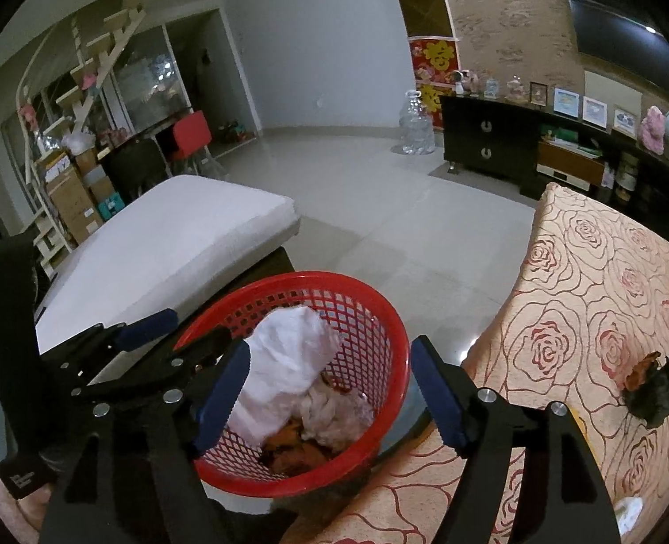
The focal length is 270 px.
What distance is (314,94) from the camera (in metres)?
2.233

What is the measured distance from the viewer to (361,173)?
1560 mm

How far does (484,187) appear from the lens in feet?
3.890

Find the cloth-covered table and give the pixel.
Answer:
(598, 292)

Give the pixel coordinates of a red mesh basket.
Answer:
(306, 280)

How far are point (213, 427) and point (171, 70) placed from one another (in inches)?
149.37

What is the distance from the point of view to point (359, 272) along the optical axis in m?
0.948

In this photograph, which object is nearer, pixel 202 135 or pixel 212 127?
pixel 202 135

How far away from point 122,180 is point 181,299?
2082mm

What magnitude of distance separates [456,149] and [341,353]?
132.2 centimetres

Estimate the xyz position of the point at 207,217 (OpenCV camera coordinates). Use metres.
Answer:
(-0.257, -0.112, 0.503)

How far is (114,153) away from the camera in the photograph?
5.220ft

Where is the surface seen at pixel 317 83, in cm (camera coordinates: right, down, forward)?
(-15.6, -176.5, 211.4)

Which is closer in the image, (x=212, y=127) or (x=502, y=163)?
(x=502, y=163)

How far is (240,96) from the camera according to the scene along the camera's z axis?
3009 millimetres

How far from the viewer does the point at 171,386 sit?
105 millimetres

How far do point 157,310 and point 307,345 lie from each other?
0.288m

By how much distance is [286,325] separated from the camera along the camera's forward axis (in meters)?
0.276

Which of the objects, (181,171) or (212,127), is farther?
(212,127)
